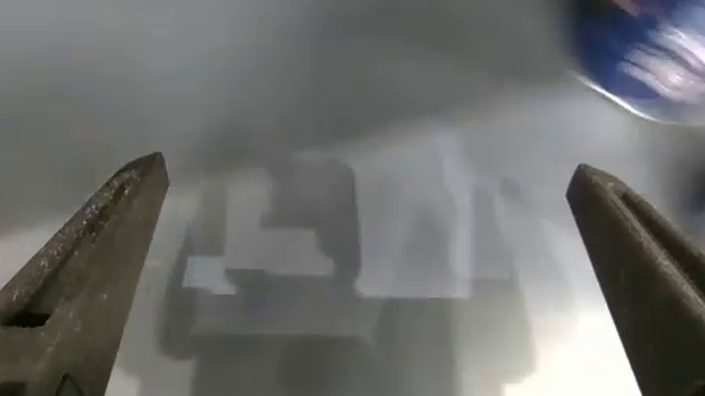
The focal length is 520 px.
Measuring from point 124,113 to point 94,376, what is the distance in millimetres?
122

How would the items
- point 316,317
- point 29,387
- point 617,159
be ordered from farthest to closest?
point 617,159 > point 316,317 > point 29,387

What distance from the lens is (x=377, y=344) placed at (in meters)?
0.161

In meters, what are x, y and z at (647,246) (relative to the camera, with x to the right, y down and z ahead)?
(0.055, 0.009, 0.098)

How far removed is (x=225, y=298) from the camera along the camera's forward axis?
0.162m

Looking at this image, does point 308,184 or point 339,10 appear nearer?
point 308,184

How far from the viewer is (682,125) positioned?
0.664ft

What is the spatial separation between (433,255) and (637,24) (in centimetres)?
10.2

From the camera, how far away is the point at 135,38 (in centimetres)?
19.8

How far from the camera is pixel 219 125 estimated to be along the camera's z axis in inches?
7.31

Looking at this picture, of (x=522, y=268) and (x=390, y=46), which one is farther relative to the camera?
(x=390, y=46)

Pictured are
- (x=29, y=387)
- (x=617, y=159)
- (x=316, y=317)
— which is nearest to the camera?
(x=29, y=387)

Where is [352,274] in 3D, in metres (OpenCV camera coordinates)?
(0.000, 0.025, 0.169)

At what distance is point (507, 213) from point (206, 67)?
0.404 ft

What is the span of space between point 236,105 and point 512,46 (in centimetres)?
11.2

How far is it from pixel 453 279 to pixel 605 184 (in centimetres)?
6.6

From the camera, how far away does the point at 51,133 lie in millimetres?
179

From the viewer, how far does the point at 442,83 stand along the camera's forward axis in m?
0.201

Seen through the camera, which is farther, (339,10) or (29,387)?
(339,10)

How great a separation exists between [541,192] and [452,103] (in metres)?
0.046

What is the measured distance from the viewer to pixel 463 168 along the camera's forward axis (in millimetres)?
187

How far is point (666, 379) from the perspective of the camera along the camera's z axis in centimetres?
9.1

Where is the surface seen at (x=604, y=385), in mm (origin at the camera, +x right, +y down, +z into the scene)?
(78, 58, 162)
